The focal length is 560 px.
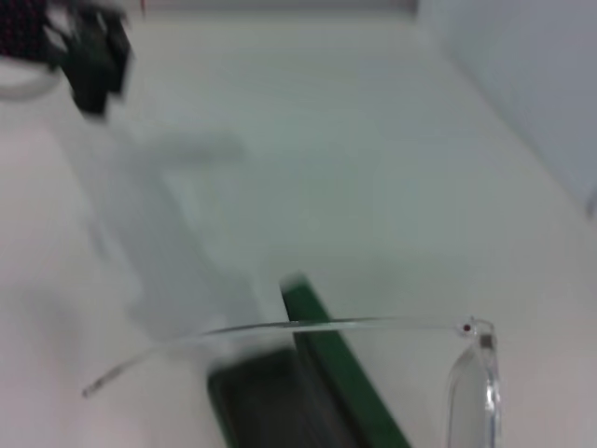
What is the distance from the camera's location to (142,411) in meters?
0.353

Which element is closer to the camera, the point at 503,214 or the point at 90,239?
the point at 90,239

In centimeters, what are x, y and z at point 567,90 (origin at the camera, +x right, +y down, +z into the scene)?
(25.3, -13.1, 55.0)

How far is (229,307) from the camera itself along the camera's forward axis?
0.417 m

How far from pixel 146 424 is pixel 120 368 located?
44 millimetres

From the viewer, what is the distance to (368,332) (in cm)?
42.3

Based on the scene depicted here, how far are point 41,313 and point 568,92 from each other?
49.9 cm

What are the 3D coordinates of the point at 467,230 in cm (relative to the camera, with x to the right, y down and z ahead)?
(14.9, 0.4, 51.9)

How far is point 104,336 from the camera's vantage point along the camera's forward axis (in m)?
0.385

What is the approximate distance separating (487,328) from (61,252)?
331 mm

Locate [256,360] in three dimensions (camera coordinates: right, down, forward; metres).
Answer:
(-0.033, 0.092, 0.384)

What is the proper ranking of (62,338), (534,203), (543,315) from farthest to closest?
(534,203) → (543,315) → (62,338)

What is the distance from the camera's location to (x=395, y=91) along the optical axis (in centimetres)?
66.7

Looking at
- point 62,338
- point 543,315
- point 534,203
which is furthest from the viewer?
point 534,203

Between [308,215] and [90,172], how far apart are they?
0.194 meters

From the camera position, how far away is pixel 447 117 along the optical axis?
646mm

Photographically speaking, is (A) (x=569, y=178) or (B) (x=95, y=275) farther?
(A) (x=569, y=178)

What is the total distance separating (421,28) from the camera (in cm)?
78.2

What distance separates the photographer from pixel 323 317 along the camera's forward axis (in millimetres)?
332

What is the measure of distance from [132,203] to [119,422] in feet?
0.635

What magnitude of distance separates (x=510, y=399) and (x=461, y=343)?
0.050 m

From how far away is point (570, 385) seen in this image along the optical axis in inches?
16.45
